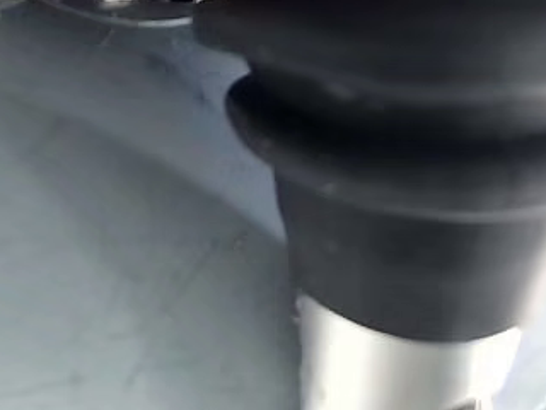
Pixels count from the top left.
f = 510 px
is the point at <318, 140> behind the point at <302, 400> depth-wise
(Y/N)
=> N
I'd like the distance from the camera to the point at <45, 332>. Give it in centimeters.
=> 7.5
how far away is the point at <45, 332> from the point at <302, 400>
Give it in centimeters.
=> 4.2
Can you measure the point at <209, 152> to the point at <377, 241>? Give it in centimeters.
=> 3.0
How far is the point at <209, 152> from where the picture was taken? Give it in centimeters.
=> 8.2
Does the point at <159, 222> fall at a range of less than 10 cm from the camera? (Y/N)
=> Y
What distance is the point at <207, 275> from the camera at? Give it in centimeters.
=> 8.2
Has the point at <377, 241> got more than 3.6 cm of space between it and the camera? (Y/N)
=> Y
